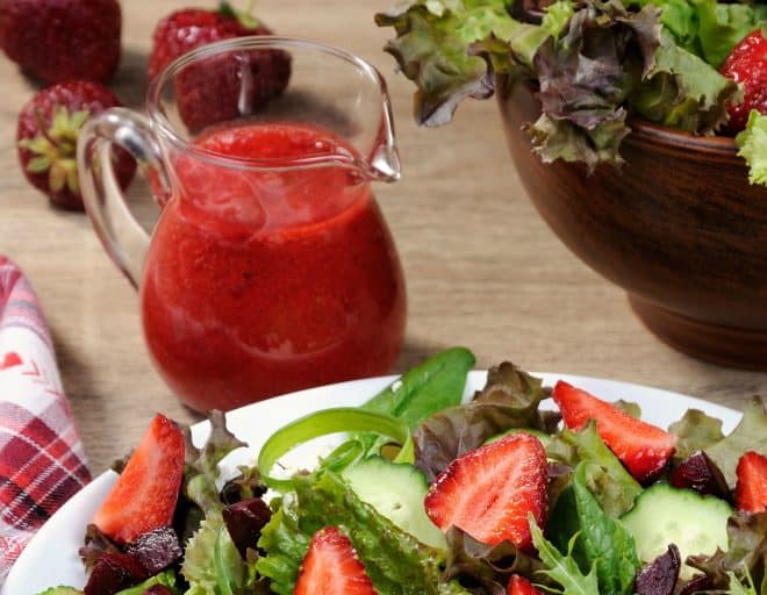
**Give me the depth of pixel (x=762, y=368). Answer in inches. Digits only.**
25.2

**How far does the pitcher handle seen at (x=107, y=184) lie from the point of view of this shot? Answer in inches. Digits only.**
25.6

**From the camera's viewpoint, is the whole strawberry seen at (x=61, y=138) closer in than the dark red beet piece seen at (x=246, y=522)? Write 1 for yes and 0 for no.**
0

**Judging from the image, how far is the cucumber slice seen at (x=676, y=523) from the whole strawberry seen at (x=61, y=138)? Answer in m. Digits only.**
0.293

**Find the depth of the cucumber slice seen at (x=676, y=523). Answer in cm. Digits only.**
52.2

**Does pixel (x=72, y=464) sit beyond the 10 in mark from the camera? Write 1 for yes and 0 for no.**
1

